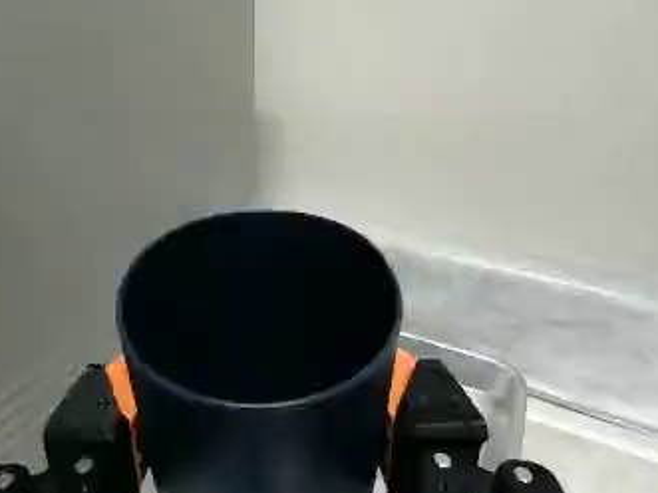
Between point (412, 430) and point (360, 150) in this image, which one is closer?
point (412, 430)

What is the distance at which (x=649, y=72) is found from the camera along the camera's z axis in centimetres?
33.8

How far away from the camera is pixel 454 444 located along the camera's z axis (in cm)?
12.4

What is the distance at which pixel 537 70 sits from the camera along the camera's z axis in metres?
0.359

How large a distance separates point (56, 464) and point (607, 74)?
1.258 ft

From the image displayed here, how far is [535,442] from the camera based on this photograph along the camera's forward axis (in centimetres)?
35.7

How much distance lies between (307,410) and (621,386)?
1.227 ft

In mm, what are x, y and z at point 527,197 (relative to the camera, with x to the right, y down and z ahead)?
(150, -37, 393)

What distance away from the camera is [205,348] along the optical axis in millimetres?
170

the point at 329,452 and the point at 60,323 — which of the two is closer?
the point at 329,452

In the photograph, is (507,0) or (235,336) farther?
(507,0)

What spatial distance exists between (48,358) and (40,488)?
14.6 centimetres

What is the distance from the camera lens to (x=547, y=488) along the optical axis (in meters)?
0.122

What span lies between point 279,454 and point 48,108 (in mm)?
191

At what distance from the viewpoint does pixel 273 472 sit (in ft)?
0.338

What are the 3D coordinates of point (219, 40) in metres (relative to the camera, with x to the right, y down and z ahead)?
(-0.074, -0.137, 0.312)

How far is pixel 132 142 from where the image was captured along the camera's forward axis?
258mm

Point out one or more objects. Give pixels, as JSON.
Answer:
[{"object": "clear tray", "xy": [503, 400]}]
